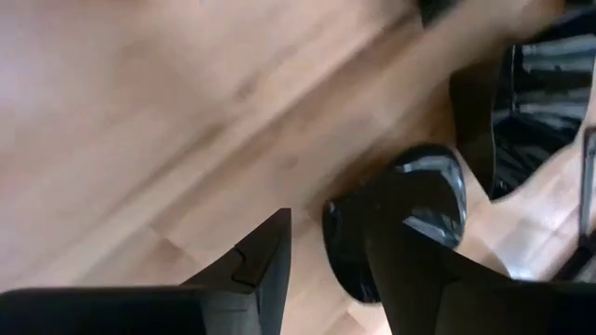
What's the difference between how far point (243, 200) is and how far point (30, 14) is from the camera?
=> Looks like 1.9 inches.
Check whether the distance from the camera to point (420, 18) is below 4 inches. Answer yes or no.
=> no
In terms of depth, which comes first from the camera: point (139, 73) or point (555, 196)?
=> Point (139, 73).
